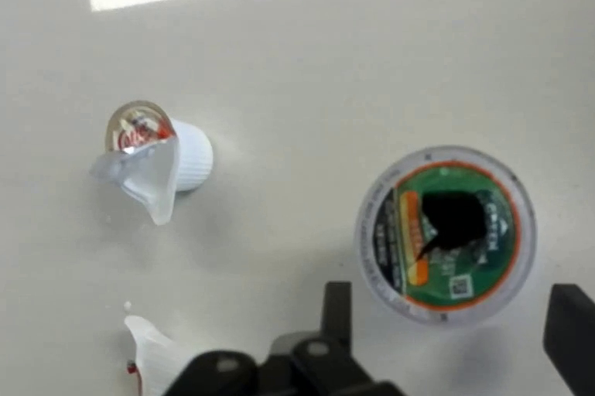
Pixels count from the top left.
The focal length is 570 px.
The estimated depth of the torn-topped coffee pod at column 453, row 261 from the camera is 0.150 m.
The breadth of the torn-topped coffee pod at column 453, row 261 is about 0.048 m.
